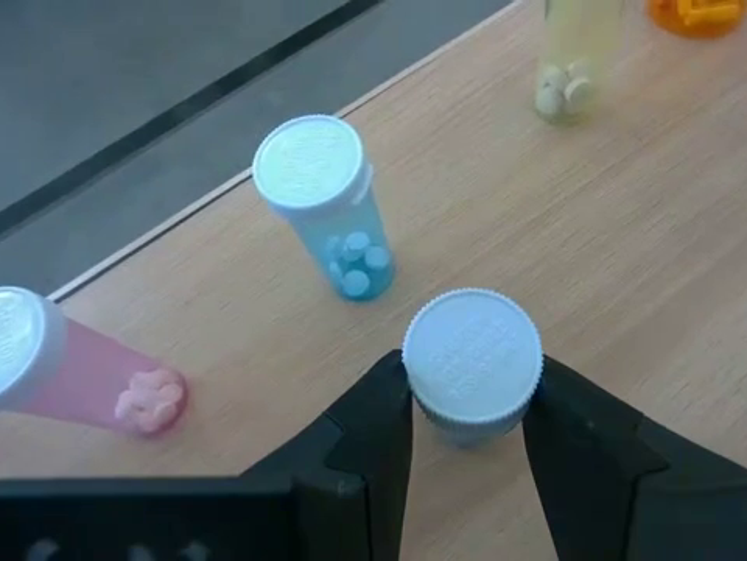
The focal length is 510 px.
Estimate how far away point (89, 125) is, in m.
1.325
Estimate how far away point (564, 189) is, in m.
0.173
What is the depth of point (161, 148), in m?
1.266
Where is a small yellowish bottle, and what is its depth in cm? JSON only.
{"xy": [598, 30], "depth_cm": 15.3}
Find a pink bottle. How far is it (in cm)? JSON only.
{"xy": [17, 359], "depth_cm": 10.0}
